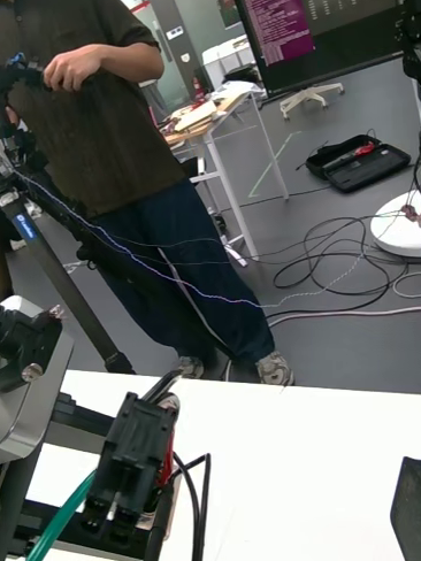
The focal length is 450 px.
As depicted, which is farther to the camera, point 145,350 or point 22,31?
point 145,350

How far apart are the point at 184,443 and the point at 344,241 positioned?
1.713m

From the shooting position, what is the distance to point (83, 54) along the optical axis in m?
0.928

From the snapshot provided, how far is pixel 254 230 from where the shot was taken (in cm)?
257.5

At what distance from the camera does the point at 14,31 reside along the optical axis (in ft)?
3.208

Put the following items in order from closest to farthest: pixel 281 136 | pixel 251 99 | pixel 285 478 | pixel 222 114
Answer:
1. pixel 285 478
2. pixel 222 114
3. pixel 251 99
4. pixel 281 136

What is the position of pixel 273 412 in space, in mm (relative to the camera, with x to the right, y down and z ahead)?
(71, 150, 528)

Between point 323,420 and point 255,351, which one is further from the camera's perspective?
point 255,351

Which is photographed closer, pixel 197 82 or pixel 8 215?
pixel 8 215

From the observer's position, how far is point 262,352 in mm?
1630

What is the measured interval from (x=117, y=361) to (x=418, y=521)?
0.942m

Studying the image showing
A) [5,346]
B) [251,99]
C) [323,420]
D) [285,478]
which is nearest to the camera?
[5,346]

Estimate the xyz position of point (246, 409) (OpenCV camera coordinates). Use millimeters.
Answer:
(43, 153, 548)

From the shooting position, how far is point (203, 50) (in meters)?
4.905

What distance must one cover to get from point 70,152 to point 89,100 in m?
0.138

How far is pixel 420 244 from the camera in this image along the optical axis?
174.1 centimetres

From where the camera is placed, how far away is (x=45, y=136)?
3.590ft

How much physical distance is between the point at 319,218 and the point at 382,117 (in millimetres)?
1373

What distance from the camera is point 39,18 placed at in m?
0.978

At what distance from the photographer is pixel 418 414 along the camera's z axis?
0.450 meters

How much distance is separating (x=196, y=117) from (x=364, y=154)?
44.92 inches

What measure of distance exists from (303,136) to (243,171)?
623 millimetres

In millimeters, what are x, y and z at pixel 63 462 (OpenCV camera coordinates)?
(-192, 238, 601)
